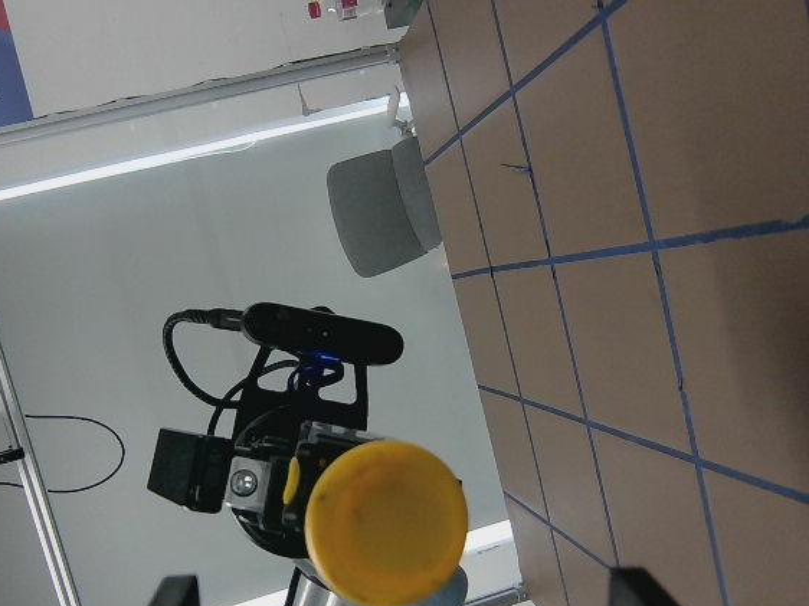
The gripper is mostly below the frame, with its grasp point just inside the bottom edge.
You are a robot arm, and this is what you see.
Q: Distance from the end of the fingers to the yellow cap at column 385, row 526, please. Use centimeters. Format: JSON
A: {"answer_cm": 1.6}
